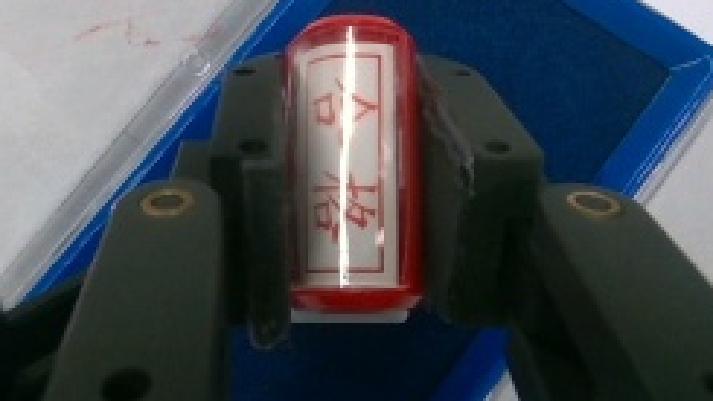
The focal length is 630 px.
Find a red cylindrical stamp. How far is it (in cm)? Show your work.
Position in the image: (350, 62)
Edges: (349, 15), (358, 311)
Size in pixels = √((358 - 349)² + (311 - 15)²) = 296 px
Real size ≈ 4.9 cm
Distance = focal length · real size / size in pixels = 630 · 4.9 / 296 = 10.4 cm
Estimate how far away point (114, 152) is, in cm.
15.1
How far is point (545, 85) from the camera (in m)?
0.13
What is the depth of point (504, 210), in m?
0.08
